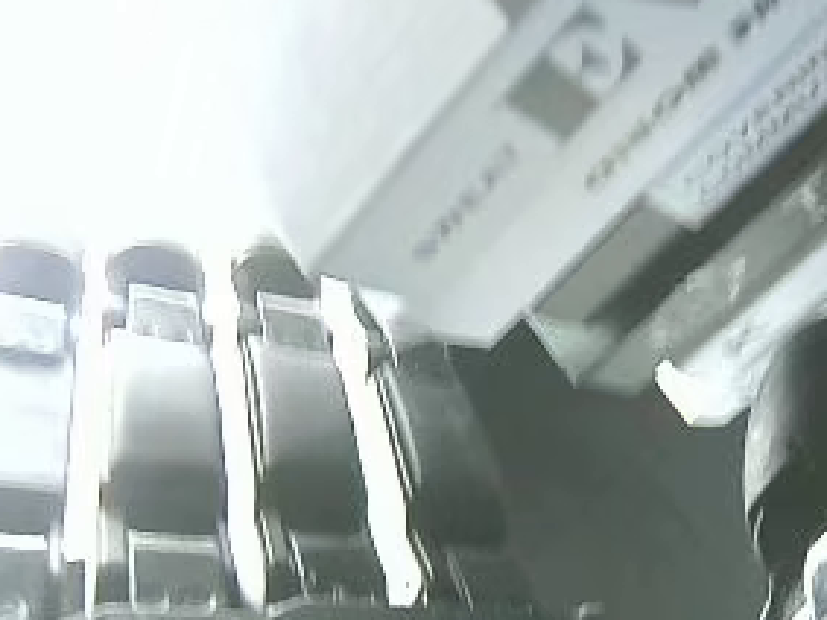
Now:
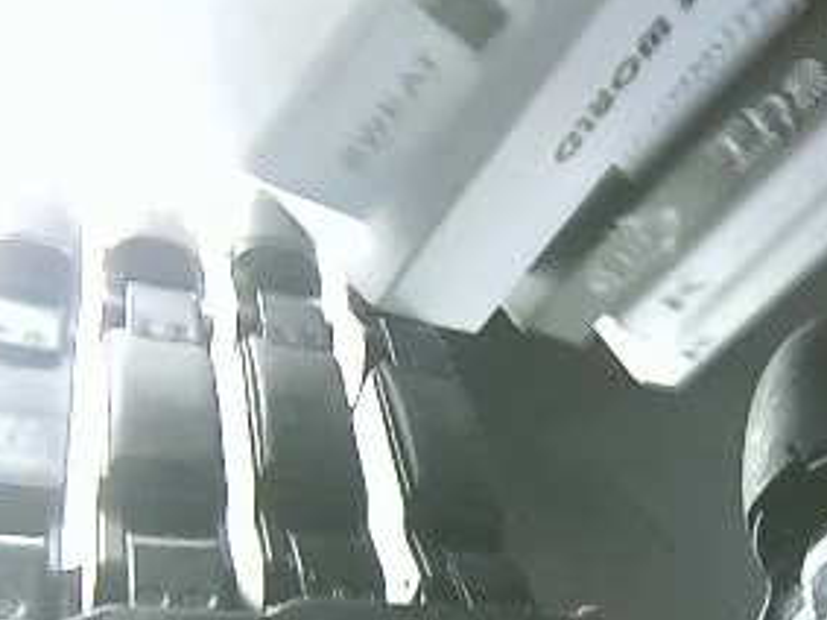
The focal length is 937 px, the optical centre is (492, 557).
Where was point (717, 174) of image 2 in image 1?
[790, 223]
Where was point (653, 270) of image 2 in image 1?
[716, 318]
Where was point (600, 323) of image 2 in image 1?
[659, 369]
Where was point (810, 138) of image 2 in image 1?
out of view
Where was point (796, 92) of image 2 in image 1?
out of view
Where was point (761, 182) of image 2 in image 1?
out of view
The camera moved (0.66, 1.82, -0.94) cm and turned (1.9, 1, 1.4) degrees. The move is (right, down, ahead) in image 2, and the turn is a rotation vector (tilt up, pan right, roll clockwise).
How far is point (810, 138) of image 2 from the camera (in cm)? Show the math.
In image 1: out of view, so can't triangulate
Estimated depth ≈ 20.9 cm
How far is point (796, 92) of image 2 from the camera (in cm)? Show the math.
In image 1: out of view, so can't triangulate
Estimated depth ≈ 19.1 cm
